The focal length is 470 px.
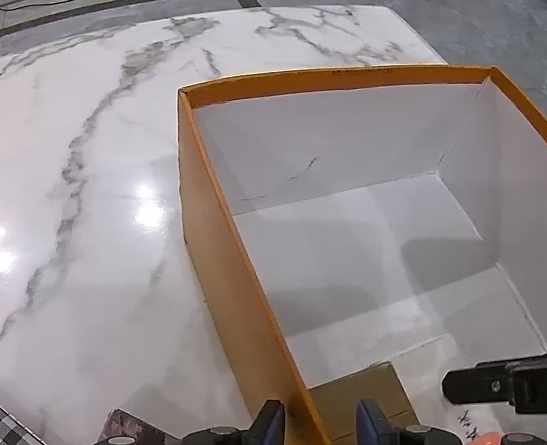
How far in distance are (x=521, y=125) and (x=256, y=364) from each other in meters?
0.228

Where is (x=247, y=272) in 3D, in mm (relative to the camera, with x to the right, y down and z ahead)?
(-9, 17, 164)

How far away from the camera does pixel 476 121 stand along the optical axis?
1.021ft

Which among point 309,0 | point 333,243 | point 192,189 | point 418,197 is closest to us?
point 192,189

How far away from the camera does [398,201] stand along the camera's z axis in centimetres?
34.4

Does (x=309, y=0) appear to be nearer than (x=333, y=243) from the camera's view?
No

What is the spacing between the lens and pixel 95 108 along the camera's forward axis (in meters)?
0.376

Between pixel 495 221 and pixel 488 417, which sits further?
pixel 495 221

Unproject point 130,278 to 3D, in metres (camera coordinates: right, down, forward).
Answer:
(-0.090, 0.033, 0.283)

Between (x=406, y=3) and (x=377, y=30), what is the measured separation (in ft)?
3.896

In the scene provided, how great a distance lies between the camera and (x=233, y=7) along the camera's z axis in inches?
51.75

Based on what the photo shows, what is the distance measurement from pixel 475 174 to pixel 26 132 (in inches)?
14.20

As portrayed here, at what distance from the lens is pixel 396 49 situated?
0.496 meters

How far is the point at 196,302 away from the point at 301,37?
0.327 metres

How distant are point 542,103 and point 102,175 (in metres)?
1.374

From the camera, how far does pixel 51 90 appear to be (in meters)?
0.387

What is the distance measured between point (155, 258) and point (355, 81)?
0.163 m

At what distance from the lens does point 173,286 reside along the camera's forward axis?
0.283 meters

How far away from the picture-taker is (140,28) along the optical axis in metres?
0.461

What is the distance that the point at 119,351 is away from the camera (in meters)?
0.253

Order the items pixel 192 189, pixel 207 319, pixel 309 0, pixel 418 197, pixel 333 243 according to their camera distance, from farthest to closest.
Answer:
1. pixel 309 0
2. pixel 418 197
3. pixel 333 243
4. pixel 207 319
5. pixel 192 189

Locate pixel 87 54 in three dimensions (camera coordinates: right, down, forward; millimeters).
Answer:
(-188, -174, 425)
